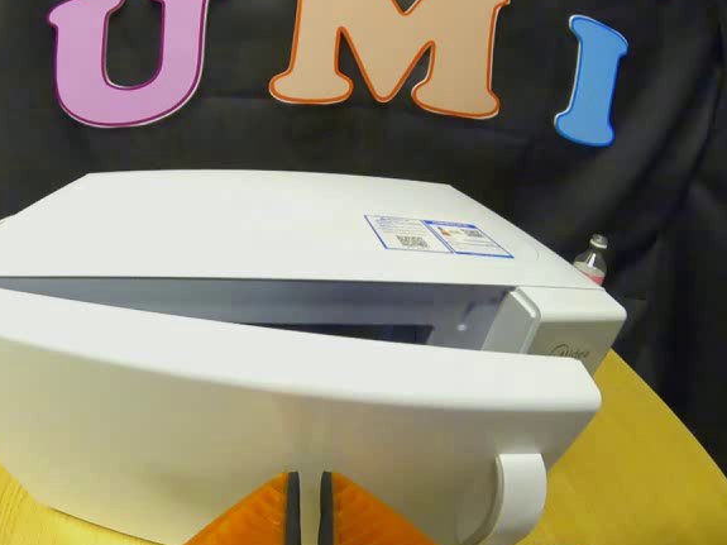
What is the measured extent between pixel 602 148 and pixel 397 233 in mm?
580

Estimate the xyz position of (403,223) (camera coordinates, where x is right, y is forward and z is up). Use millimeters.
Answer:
(27, 262, 37)

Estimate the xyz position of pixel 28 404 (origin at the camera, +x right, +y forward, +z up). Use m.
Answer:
(-0.141, 0.119, -0.061)

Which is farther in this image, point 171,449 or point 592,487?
point 592,487

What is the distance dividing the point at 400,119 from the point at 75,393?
555mm

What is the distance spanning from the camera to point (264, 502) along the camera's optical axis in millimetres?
104

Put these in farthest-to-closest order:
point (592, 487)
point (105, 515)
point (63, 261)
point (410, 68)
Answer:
point (410, 68), point (592, 487), point (105, 515), point (63, 261)

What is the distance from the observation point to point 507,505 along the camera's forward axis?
12.1 centimetres

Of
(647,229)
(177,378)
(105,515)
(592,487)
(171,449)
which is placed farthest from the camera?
(647,229)

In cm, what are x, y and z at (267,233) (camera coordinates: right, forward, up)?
(-5.2, 21.5, 2.5)

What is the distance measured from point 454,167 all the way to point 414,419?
0.548m

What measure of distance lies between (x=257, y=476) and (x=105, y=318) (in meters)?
0.092

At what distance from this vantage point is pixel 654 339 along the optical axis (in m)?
0.825

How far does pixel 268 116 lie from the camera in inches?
21.14

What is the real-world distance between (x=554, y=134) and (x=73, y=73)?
31.17 inches

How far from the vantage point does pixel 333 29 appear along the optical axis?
0.472m

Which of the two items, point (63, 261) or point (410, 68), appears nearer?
point (63, 261)

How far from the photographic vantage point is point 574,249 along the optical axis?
0.672 meters

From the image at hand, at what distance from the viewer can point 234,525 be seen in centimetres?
8.9

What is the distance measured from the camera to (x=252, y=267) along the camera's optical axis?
0.577 feet

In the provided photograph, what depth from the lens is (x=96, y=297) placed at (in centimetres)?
15.3

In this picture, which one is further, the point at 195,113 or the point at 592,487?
the point at 195,113

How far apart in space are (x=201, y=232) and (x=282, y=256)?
0.176 feet
